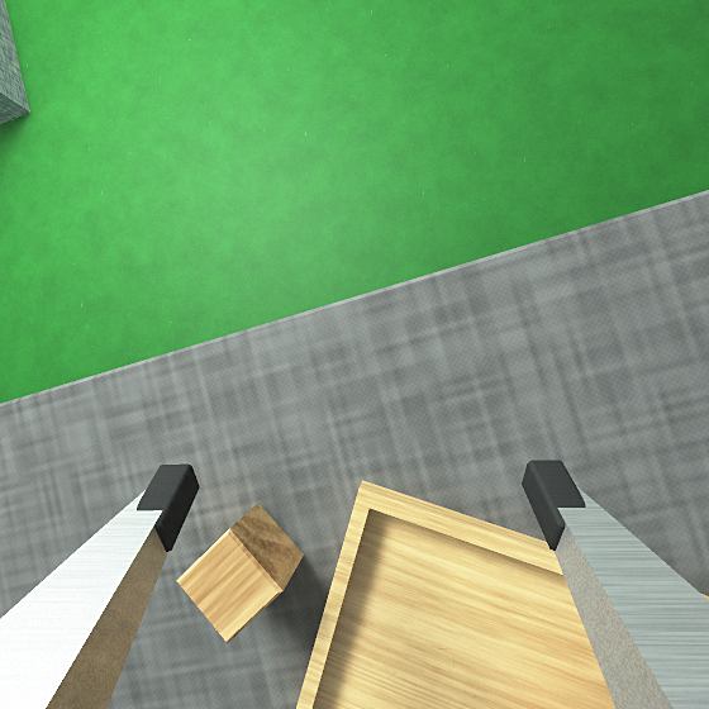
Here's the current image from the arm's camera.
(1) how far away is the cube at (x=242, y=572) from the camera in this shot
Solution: 145 mm
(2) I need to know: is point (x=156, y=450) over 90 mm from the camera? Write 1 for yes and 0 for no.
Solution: 1
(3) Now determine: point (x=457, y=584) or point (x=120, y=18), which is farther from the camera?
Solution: Point (x=120, y=18)
